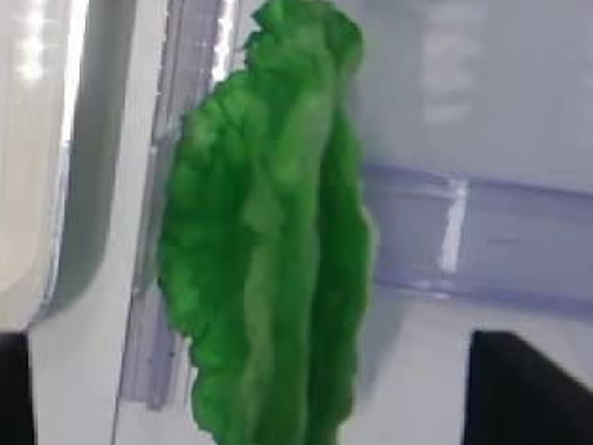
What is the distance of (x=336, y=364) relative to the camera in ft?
0.487

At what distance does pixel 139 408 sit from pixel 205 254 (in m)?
0.059

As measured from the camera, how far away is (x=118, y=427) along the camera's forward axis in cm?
26.5

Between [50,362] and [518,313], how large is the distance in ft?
0.428

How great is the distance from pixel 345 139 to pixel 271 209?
34 millimetres

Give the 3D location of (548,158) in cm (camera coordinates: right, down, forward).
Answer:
(6.5, -1.7, 24.3)

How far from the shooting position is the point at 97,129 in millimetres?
243

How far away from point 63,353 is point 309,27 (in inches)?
5.73

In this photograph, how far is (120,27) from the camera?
0.779 ft

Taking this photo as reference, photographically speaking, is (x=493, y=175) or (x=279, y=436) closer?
(x=279, y=436)

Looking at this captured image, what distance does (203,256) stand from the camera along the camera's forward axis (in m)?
0.232

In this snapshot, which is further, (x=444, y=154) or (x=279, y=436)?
(x=444, y=154)

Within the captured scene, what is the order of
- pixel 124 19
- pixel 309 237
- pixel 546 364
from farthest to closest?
pixel 124 19, pixel 309 237, pixel 546 364

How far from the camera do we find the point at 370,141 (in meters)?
0.243

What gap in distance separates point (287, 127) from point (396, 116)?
0.113m

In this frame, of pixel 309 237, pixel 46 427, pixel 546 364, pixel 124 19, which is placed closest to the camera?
pixel 546 364

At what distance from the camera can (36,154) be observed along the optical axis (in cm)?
24.3

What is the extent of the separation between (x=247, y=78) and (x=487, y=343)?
128 millimetres

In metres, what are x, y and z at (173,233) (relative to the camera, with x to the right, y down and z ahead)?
(-0.031, 0.003, 0.234)

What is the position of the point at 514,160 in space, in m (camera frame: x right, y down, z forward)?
(0.056, -0.016, 0.243)

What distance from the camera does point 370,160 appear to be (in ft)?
0.799

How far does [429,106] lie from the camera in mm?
241
